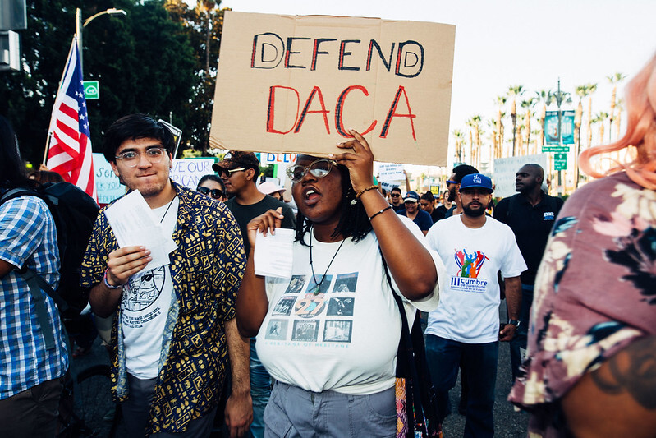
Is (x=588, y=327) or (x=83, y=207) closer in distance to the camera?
(x=588, y=327)

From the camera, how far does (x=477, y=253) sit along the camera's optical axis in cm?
373

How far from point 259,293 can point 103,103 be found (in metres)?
21.5

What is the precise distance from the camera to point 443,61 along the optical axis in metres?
1.81

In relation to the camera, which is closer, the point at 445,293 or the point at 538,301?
the point at 538,301

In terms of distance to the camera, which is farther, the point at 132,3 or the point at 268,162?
the point at 132,3

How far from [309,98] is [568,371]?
1.42 meters

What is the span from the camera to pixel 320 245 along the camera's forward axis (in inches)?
77.6

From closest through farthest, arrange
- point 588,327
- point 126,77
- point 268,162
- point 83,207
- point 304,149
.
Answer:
point 588,327
point 304,149
point 83,207
point 268,162
point 126,77

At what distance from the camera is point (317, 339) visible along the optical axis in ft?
5.48

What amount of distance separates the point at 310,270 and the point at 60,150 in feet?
18.6

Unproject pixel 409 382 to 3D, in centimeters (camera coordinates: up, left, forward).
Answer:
(-64, -32, 171)

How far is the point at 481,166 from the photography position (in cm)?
2314

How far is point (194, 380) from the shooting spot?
6.89ft

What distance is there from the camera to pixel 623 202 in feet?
2.65

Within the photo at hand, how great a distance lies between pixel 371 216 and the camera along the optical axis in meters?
1.68

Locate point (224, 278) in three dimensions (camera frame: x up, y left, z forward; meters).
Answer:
(-0.30, 0.52, 2.22)

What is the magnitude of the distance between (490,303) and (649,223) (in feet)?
10.1

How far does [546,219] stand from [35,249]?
4901mm

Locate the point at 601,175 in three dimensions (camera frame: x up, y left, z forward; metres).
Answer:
(0.10, -0.60, 0.97)

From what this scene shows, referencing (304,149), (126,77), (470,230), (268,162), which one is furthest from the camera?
(126,77)

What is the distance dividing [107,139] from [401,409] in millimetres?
1948

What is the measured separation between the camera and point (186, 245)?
7.07 ft
